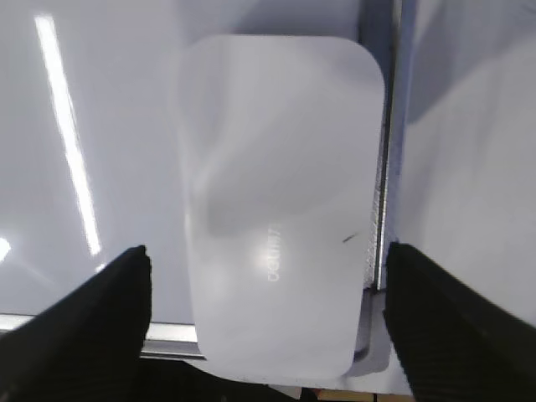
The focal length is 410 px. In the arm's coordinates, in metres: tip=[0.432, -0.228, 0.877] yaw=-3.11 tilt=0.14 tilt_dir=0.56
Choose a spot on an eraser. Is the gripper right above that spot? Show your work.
Eraser: pixel (280, 167)
Going straight down, the gripper lands at: (270, 242)
Gap right in the picture ≈ 0.003 m
Gap up in the picture ≈ 0.025 m
Picture right, in the arm's axes = (cos(yaw), sin(yaw)) = (cos(-3.11), sin(-3.11)) = (-1.000, -0.032)
Picture up, in the arm's axes = (-sin(yaw), cos(yaw)) = (0.032, -1.000)
Move = gap right * picture right + gap up * picture up = 0.003 * (-1.000, -0.032) + 0.025 * (0.032, -1.000) = (-0.002, -0.025) m
Target = tip + move = (0.432, -0.228) + (-0.002, -0.025) = (0.430, -0.253) m
Length of the move = sqrt((-0.002)^2 + (-0.025)^2) = 0.025 m
Lined up (within 0.02 m)? 0.025 >= 0.02, so no
